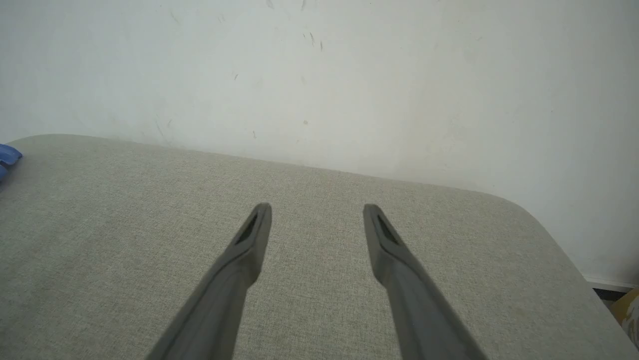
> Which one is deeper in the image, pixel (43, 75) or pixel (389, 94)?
pixel (43, 75)
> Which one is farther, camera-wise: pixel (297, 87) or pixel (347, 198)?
pixel (297, 87)
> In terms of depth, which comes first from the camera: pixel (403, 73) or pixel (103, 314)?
pixel (103, 314)
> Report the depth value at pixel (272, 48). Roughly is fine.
around 47cm
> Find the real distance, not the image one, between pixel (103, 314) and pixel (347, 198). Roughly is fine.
around 30cm
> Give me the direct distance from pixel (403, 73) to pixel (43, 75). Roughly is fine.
around 90cm
